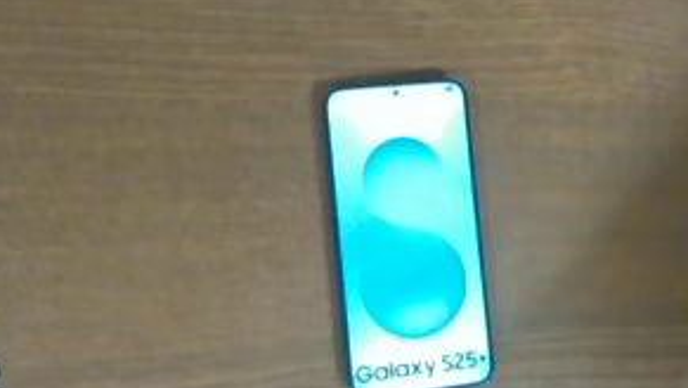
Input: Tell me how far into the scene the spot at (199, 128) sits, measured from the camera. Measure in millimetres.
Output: Its depth is about 388 millimetres.
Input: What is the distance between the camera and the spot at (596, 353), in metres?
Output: That's 0.419 metres.
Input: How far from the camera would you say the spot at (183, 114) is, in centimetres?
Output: Its depth is about 38.7 centimetres.
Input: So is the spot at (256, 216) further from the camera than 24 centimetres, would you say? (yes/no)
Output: Yes.
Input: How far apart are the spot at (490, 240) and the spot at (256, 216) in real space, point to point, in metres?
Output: Straight line: 0.125 metres.
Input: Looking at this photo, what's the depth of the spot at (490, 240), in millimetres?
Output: It's roughly 411 millimetres from the lens.
